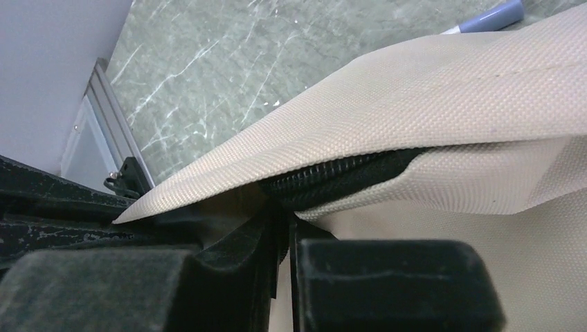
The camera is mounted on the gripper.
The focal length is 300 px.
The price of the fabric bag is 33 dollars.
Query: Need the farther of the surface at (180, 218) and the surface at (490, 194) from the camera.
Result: surface at (180, 218)
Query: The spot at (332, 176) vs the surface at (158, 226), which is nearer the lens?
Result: spot at (332, 176)
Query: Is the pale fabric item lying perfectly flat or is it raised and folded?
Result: The fabric is raised and folded rather than flat.
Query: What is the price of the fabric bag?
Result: 33 dollars.
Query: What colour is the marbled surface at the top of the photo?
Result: The marbled surface is grey with a slight green tint.
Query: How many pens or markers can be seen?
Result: One.
